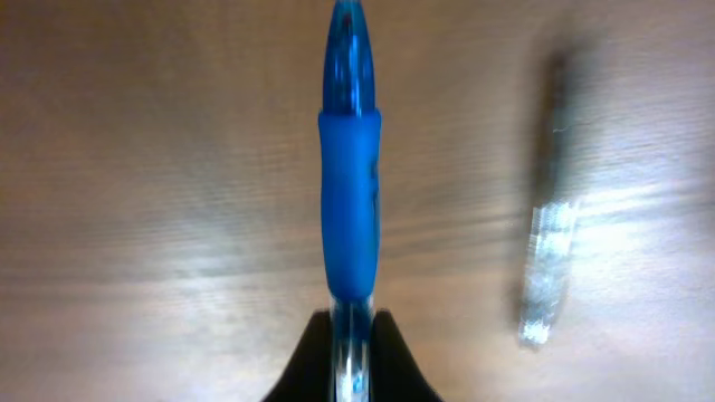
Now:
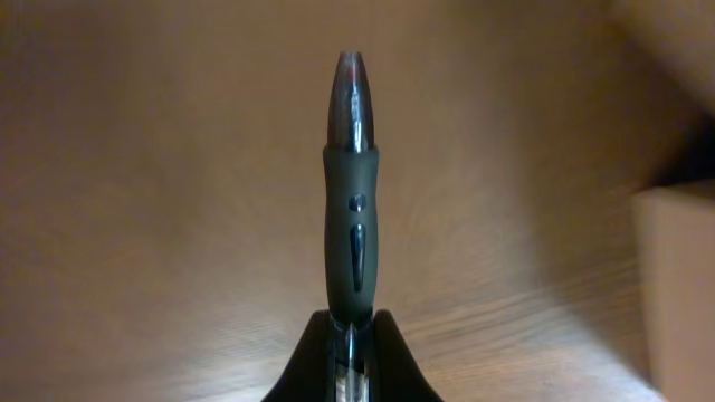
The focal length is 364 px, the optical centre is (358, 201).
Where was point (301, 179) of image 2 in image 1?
out of view
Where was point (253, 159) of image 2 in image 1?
out of view
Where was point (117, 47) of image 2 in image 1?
out of view
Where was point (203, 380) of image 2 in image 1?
[243, 257]
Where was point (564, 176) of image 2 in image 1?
out of view
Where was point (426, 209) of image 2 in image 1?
[672, 17]
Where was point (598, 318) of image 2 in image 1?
out of view
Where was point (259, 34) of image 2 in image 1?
out of view
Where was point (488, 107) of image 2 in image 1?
out of view
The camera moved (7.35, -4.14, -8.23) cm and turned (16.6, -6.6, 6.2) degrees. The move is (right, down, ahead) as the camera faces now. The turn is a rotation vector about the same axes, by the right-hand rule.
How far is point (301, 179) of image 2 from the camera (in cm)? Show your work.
Same point in image 1: out of view, so can't triangulate
Depth by eye ≈ 20.2 cm
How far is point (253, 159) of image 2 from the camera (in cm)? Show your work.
Same point in image 1: out of view, so can't triangulate
Depth by eye ≈ 20.1 cm
